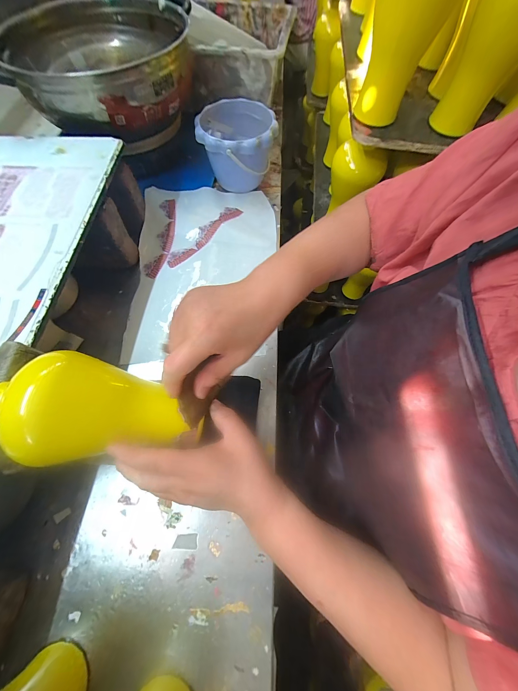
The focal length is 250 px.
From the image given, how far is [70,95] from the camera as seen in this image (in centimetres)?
39.3

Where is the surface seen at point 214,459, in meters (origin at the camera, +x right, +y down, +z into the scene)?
(-0.043, 0.109, 0.238)

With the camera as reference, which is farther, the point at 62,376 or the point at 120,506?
the point at 120,506

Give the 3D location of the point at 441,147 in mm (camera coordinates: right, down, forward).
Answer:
(279, -302, 380)

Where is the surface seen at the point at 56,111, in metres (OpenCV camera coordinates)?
(-0.339, -0.391, 0.417)

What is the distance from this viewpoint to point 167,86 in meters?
0.438

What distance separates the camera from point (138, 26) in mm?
565

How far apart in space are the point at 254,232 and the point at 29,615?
25.34 inches

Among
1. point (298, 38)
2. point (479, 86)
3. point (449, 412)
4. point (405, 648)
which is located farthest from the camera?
point (298, 38)

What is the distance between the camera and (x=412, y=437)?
0.628 feet

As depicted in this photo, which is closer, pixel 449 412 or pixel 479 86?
pixel 449 412

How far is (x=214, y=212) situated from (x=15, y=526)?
1.934ft

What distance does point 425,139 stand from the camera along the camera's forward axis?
1.286 ft

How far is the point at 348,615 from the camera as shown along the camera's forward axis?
21.5cm

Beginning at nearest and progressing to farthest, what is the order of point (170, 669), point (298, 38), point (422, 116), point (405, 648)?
point (405, 648) → point (170, 669) → point (422, 116) → point (298, 38)

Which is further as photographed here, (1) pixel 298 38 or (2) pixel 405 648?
(1) pixel 298 38

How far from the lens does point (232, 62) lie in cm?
59.2

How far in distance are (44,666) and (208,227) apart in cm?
62.4

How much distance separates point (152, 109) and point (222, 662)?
80.2 cm

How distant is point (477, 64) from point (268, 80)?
1.668 feet

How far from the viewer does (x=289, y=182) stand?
2.906 feet

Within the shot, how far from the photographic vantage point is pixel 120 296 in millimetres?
449

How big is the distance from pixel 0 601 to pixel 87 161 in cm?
57.1
